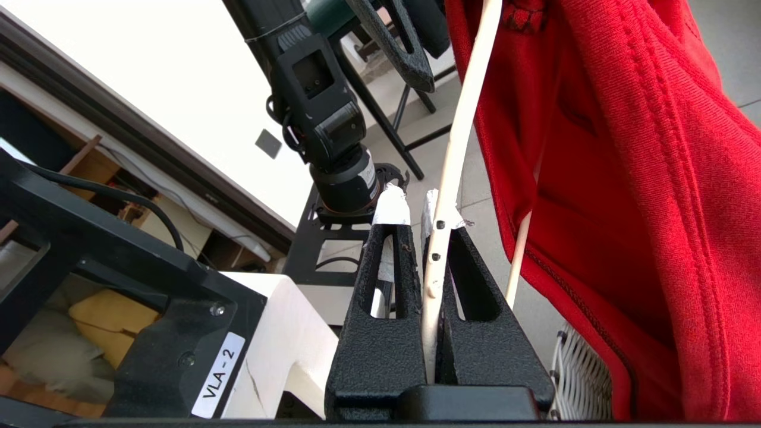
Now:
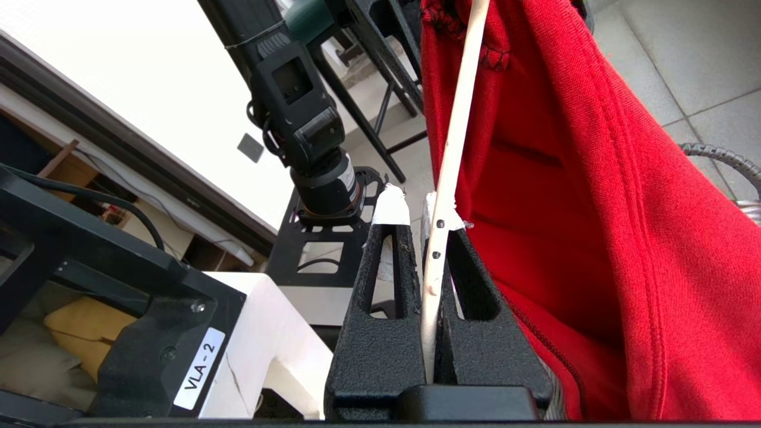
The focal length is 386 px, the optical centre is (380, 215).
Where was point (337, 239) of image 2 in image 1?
[356, 238]
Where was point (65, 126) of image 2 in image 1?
[88, 121]
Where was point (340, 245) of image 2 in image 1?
[359, 243]
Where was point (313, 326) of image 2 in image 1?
[332, 326]
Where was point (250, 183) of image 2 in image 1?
[268, 179]
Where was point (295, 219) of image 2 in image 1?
[313, 216]
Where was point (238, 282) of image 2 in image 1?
[258, 284]
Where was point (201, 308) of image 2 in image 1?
[220, 311]
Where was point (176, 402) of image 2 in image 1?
[194, 411]
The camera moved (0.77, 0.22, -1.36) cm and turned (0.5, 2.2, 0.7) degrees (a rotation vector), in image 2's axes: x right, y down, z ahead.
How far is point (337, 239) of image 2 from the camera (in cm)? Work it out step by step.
In image 1: (356, 238)
Lens distortion: small
Corrected for the turn = (356, 238) rotated by (-0.5, -2.2, -0.7) degrees = (341, 242)
Parallax in x = 341 - 337 = 4 px, too small to triangulate
Estimated depth ≈ 55.2 cm
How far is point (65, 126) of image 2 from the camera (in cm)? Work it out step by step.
In image 1: (88, 121)
Lens distortion: small
Corrected for the turn = (88, 121) rotated by (-0.5, -2.2, -0.7) degrees = (63, 125)
Parallax in x = 63 - 65 = -2 px, too small to triangulate
Estimated depth ≈ 109.5 cm
